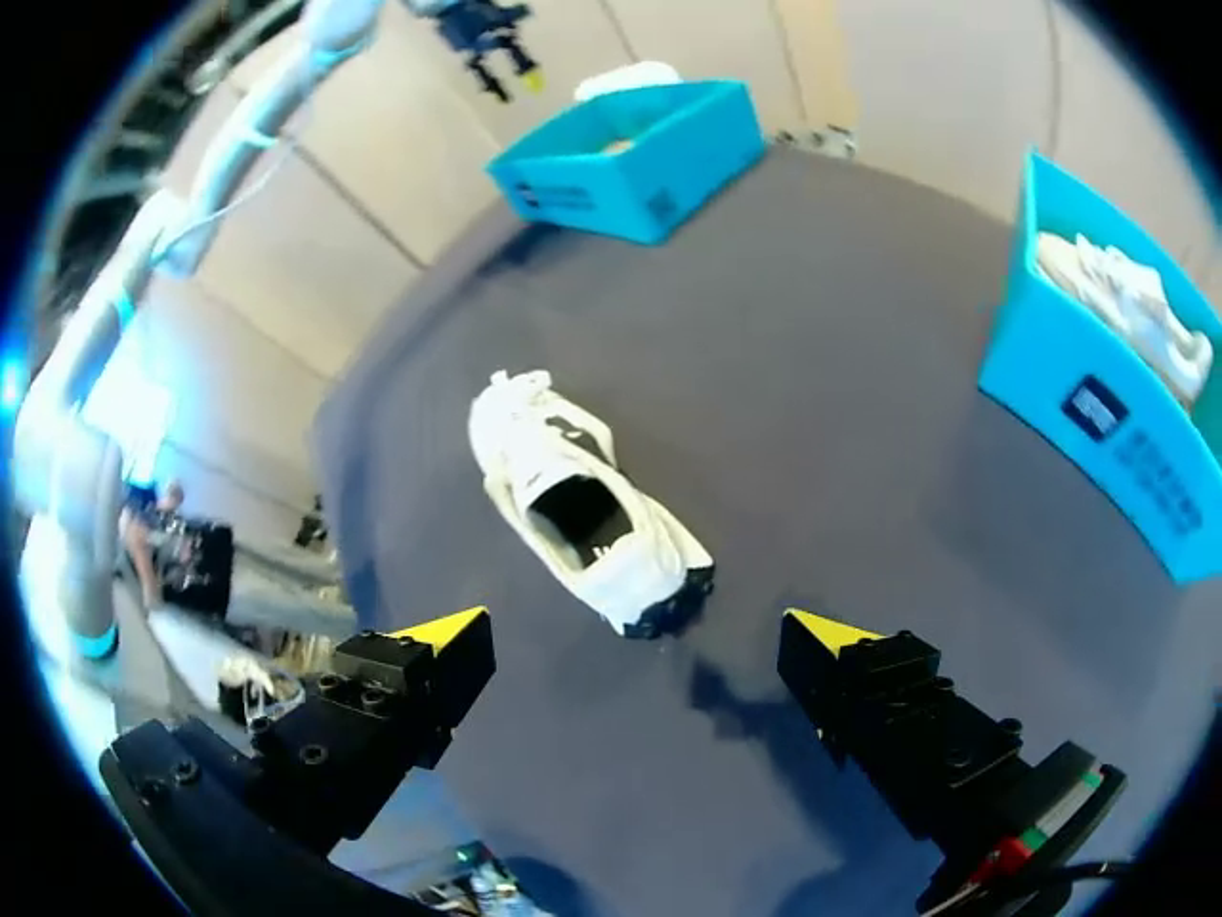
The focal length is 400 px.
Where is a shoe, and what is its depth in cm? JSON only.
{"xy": [531, 491], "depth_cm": 25.2}
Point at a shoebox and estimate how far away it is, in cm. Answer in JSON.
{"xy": [631, 161], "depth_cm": 35.7}
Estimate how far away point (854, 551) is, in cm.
26.3
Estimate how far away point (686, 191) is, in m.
0.437
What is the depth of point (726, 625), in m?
0.278
